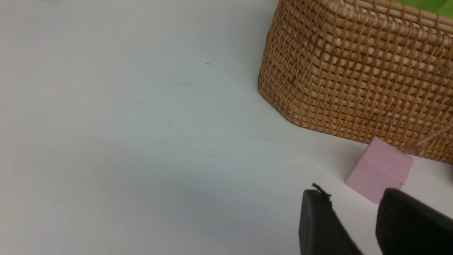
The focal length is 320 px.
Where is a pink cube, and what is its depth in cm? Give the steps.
Position in the image: (379, 173)
Edges: (365, 196), (396, 149)
Apparent size = sqrt((396 - 365)^2 + (196 - 149)^2) = 56 px
True size ≈ 4.6 cm
Distance from the camera = focal length * true size / apparent size = 320 * 4.6 / 56 = 26.3 cm
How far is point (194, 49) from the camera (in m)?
0.376
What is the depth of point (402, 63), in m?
0.253
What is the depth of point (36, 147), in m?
0.239
